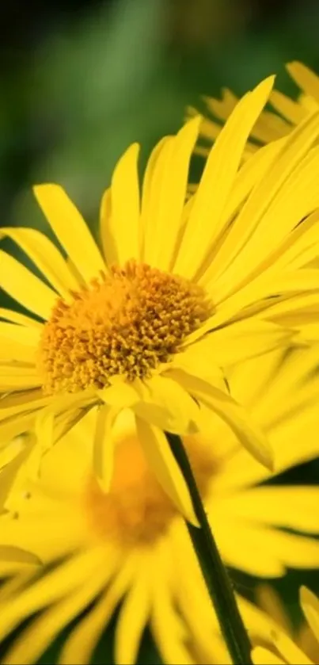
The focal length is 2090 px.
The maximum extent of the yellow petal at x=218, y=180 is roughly 2.0cm.
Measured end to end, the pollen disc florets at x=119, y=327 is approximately 1.6cm.
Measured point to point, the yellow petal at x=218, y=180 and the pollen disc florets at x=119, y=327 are 1.6cm apart.
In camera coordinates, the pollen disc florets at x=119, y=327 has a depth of 18.9cm.
